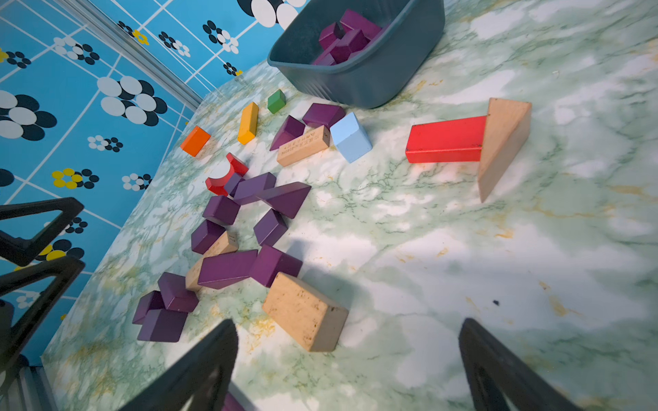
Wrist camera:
[INFO] fingertip distance (the small purple brick seen at (163,324)): 25.7 centimeters.
[INFO] gripper advance to level with the purple cube seen at (272,263): 9.0 centimeters.
[INFO] forward gripper travel left to the plain tan wooden block seen at (312,317): 4.2 centimeters.
